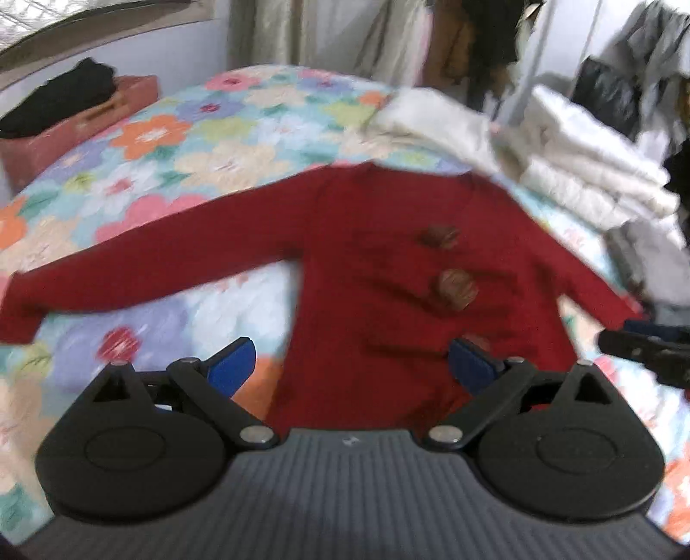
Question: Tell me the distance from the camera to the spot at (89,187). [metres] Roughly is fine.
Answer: 0.37

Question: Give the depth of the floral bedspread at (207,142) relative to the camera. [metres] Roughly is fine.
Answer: 0.49

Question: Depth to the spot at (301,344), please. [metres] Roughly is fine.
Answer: 0.27

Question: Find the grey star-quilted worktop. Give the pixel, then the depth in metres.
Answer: No grey star-quilted worktop visible.

